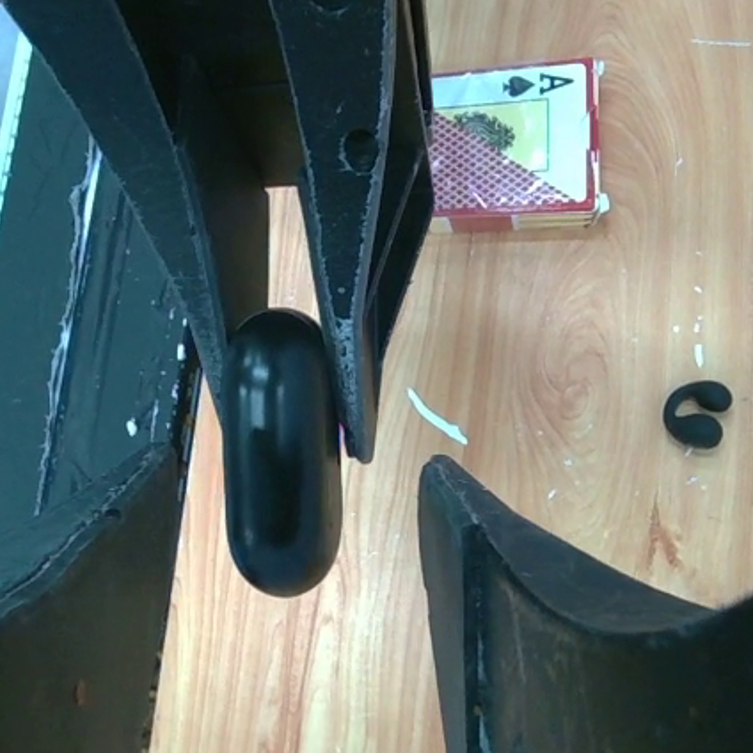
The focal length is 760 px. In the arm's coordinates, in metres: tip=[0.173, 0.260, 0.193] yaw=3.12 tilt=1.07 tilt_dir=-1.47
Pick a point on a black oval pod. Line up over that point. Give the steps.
Black oval pod: pixel (285, 496)
Going straight down, the gripper lands at: (414, 491)
Gap right in the picture ≈ -0.008 m
Gap up in the picture ≈ -0.005 m
Picture right, in the arm's axes = (cos(yaw), sin(yaw)) = (cos(3.12), sin(3.12)) = (-1.000, 0.022)
Picture up, in the arm's axes = (-sin(yaw), cos(yaw)) = (-0.022, -1.000)
Move = gap right × picture right + gap up × picture up = -0.008 × (-1.000, 0.022) + (-0.005) × (-0.022, -1.000) = (0.008, 0.005) m
Goal = tip + move = (0.173, 0.260) + (0.008, 0.005) = (0.181, 0.265) m
Length of the move = √(0.008² + 0.005²) = 0.009 m
Lined up already (within 0.02 m)? 0.009 < 0.02, so yes
